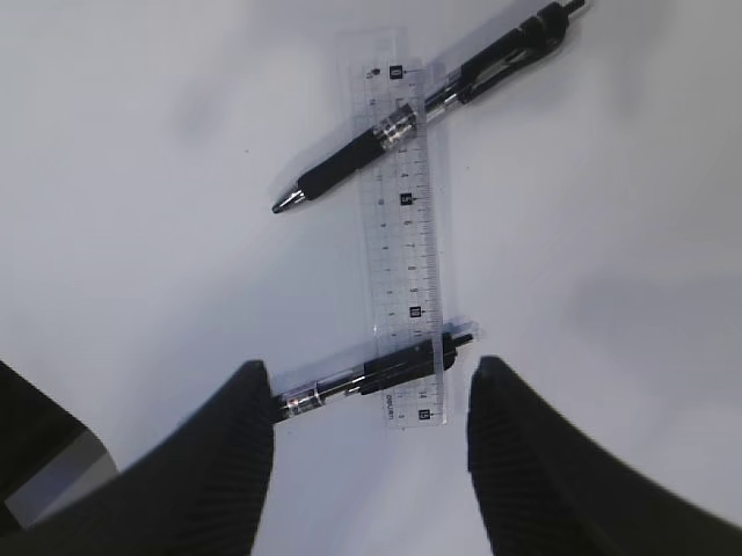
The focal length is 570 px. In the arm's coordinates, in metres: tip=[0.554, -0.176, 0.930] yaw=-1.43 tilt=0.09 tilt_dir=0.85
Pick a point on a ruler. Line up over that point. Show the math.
Ruler: at (395, 185)
Going straight down, the gripper lands at: (379, 212)
Gap right in the picture ≈ 0.007 m
Gap up in the picture ≈ 0.012 m
Picture right, in the arm's axes = (cos(yaw), sin(yaw)) = (cos(-1.43), sin(-1.43)) = (0.140, -0.990)
Picture up, in the arm's axes = (-sin(yaw), cos(yaw)) = (0.990, 0.140)
Move = gap right × picture right + gap up × picture up = 0.007 × (0.140, -0.990) + 0.012 × (0.990, 0.140) = (0.013, -0.005) m
New position = tip + move = (0.554, -0.176) + (0.013, -0.005) = (0.567, -0.181) m
Length of the move = √(0.013² + (-0.005)²) = 0.014 m
Lined up to begin with (within 0.02 m)? 0.014 < 0.02, so yes
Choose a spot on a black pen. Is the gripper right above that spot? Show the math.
Black pen: at (537, 37)
Going straight down, the gripper lands at: (379, 212)
Gap right in the picture ≈ 0.060 m
Gap up in the picture ≈ 0.068 m
Picture right, in the arm's axes = (cos(yaw), sin(yaw)) = (cos(-1.43), sin(-1.43)) = (0.140, -0.990)
Picture up, in the arm's axes = (-sin(yaw), cos(yaw)) = (0.990, 0.140)
Move = gap right × picture right + gap up × picture up = 0.060 × (0.140, -0.990) + 0.068 × (0.990, 0.140) = (0.076, -0.050) m
New position = tip + move = (0.554, -0.176) + (0.076, -0.050) = (0.630, -0.226) m
Length of the move = √(0.076² + (-0.050)²) = 0.091 m
Lined up (within 0.02 m)? 0.091 ≥ 0.02, so no
